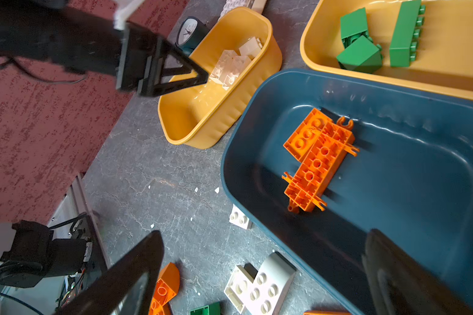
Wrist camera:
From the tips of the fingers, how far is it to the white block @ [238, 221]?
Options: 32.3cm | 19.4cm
19.4cm
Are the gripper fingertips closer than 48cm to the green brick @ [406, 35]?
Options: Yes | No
Yes
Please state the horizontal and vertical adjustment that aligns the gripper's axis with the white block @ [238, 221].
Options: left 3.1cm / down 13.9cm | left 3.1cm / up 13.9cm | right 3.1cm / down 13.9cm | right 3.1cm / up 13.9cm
left 3.1cm / down 13.9cm
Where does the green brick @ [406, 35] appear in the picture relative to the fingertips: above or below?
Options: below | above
above
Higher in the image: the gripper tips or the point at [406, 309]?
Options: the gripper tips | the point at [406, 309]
the gripper tips
